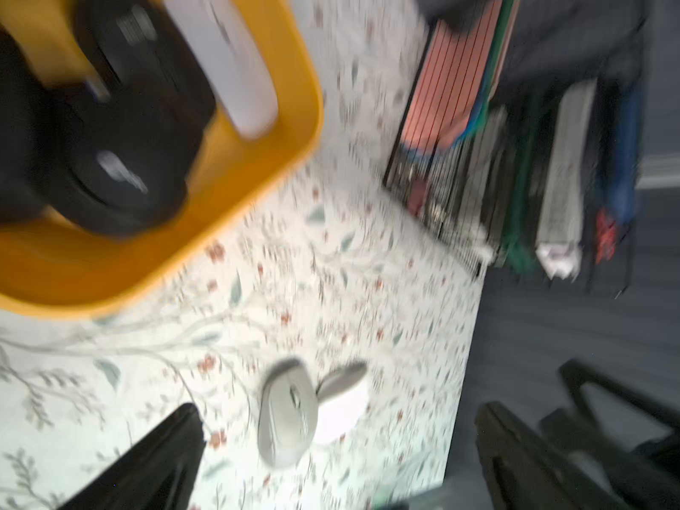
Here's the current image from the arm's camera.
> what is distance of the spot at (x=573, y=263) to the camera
20.8 inches
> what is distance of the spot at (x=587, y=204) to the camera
17.4 inches
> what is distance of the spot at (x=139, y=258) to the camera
7.5 inches
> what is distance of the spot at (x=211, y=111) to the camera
8.8 inches
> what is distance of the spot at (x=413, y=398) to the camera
20.7 inches
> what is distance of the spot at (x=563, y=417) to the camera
5.0 inches
